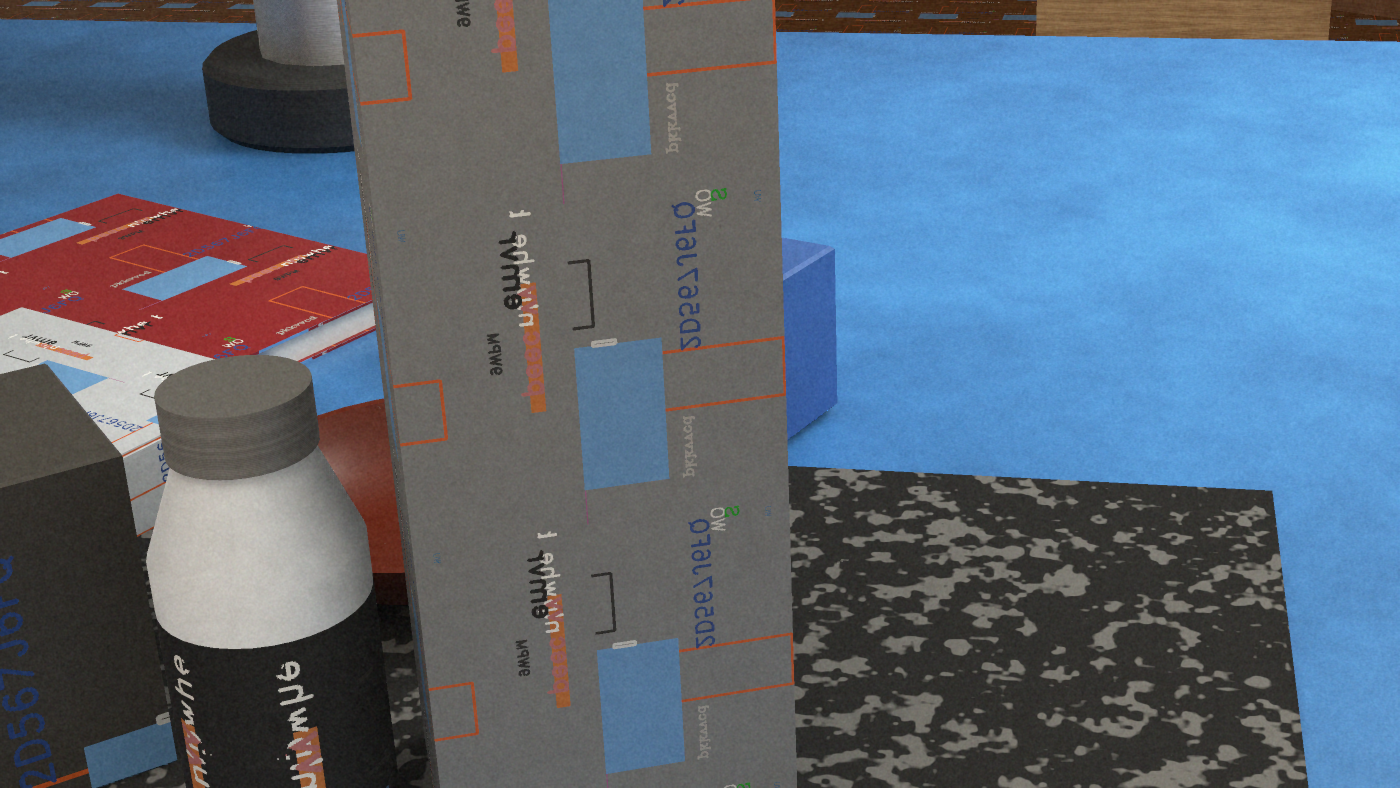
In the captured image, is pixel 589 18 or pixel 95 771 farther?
pixel 95 771

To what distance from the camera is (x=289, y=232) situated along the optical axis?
82.0cm

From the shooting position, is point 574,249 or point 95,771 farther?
point 95,771

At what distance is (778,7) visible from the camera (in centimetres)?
428.8

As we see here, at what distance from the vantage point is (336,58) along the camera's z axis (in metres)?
0.93

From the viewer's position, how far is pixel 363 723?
40.4cm

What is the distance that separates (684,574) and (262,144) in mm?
587

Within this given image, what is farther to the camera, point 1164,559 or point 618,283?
point 1164,559

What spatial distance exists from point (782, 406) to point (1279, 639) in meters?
0.18

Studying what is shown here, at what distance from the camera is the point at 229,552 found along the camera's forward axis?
1.246ft

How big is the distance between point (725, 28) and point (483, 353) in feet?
0.24

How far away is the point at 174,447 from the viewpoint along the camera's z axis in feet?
1.24

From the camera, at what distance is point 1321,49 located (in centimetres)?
101.0

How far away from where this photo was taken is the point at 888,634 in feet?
1.67

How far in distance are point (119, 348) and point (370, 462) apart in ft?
0.35

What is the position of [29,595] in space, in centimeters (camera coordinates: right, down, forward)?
(-14.7, 4.4, 43.6)

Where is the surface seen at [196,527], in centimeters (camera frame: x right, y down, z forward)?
(-9.6, 2.5, 38.1)
